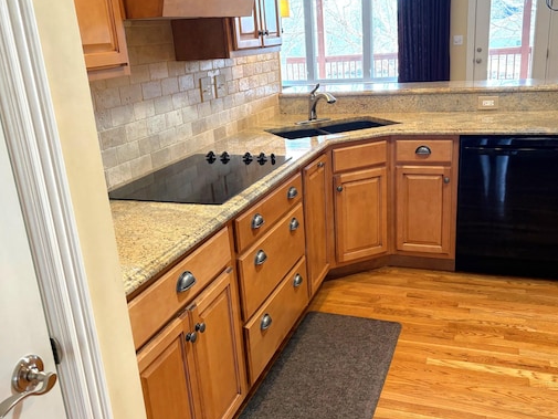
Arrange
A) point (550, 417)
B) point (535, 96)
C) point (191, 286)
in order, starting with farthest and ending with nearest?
point (535, 96) → point (550, 417) → point (191, 286)

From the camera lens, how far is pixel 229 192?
192cm

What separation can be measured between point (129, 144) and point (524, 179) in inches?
80.4

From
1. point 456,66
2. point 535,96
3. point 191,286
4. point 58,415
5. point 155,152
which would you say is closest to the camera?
point 58,415

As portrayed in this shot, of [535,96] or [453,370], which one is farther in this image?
[535,96]

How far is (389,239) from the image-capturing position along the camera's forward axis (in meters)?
3.18

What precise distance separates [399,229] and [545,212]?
80cm

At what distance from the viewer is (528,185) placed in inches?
110

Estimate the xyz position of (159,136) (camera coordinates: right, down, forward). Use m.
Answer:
(-0.54, -0.33, 2.40)

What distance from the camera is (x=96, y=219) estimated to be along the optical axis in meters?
1.07

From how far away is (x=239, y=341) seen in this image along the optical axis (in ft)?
6.28

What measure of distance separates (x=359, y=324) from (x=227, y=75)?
154 cm

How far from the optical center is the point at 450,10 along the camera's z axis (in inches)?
255

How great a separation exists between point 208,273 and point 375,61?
245 inches

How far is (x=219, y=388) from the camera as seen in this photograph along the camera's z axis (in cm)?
178

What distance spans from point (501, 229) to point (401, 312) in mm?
777

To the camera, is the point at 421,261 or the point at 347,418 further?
the point at 421,261

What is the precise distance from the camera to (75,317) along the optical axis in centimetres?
102

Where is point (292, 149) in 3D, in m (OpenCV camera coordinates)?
(0.07, -0.30, 2.59)

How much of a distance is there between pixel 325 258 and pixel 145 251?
1653 millimetres

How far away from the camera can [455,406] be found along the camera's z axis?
204 centimetres

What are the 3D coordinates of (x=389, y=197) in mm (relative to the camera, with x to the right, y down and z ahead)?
(654, -72, 3088)

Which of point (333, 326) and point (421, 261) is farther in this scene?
point (421, 261)
